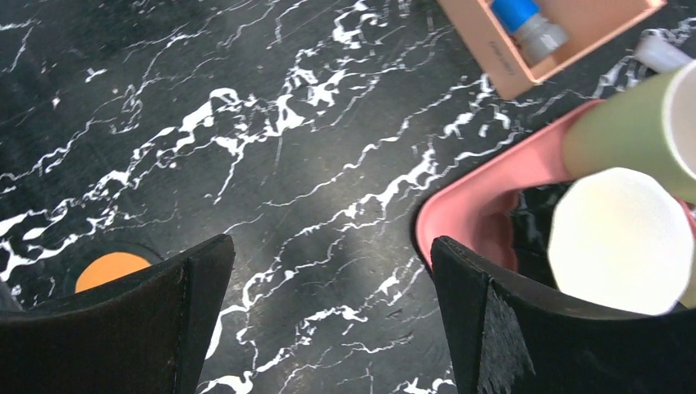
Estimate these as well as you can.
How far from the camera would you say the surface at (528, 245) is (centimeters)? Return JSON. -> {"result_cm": 20.1}
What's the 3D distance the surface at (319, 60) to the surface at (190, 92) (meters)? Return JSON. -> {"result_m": 0.105}
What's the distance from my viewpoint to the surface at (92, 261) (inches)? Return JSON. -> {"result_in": 10.4}
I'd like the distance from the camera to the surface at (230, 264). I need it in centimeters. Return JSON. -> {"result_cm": 14.7}
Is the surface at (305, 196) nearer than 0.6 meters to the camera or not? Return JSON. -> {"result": true}
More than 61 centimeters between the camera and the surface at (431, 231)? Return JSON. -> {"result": false}
